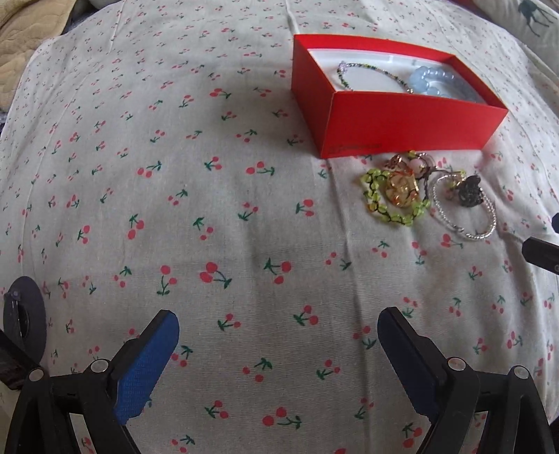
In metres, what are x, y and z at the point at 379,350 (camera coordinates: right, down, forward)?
(0.053, 0.061, 0.118)

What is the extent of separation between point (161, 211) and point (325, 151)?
117 mm

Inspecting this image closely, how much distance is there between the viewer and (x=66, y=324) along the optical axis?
12.3 centimetres

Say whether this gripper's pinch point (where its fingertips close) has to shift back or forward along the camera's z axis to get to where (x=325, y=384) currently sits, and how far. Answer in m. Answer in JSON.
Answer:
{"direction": "back", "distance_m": 0.018}

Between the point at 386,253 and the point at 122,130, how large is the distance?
23.2 cm

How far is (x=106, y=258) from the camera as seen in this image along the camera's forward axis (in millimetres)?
143

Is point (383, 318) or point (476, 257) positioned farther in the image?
point (476, 257)

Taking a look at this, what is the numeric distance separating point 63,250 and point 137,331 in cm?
9.8

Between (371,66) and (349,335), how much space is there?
208 millimetres

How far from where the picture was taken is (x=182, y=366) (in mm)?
117

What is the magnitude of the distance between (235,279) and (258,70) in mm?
195

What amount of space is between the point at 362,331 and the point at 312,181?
98mm

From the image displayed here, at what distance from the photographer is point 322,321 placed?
0.414ft

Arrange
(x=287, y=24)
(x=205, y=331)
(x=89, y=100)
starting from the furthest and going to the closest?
1. (x=287, y=24)
2. (x=89, y=100)
3. (x=205, y=331)

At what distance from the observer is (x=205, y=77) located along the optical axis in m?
0.20

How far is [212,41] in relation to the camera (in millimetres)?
239

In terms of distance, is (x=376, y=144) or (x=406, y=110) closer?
(x=406, y=110)

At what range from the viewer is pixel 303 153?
17.4cm

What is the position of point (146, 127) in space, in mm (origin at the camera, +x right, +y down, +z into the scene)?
(-112, -90, 182)

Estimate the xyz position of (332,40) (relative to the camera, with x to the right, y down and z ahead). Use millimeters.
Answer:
(44, -163, 167)

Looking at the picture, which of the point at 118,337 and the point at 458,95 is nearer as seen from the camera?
the point at 118,337

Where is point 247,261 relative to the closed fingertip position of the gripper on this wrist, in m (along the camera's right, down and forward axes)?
(-0.018, -0.020, 0.013)

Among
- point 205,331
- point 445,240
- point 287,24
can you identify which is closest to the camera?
point 205,331

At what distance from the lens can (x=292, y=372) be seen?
0.12 m

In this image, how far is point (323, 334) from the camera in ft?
0.41

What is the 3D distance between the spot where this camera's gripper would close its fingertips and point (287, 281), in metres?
0.01

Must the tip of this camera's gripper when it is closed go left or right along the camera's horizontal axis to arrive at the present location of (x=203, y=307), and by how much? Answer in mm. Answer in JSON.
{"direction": "left", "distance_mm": 41}
